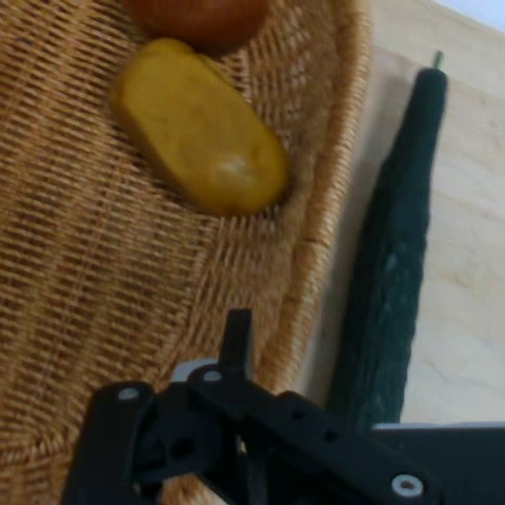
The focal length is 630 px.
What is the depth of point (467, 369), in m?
0.344
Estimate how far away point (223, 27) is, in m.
0.306
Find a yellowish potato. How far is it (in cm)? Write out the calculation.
Position in the image: (201, 126)
Opposite edges: (134, 56), (264, 209)
Span in the image = √((264 − 134)² + (209 − 56)²) = 201 px
True span ≈ 9.3 cm
Depth = focal length × true span ÷ span in the image = 630 × 9.3 ÷ 201 = 29.1 cm
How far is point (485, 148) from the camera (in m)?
0.378
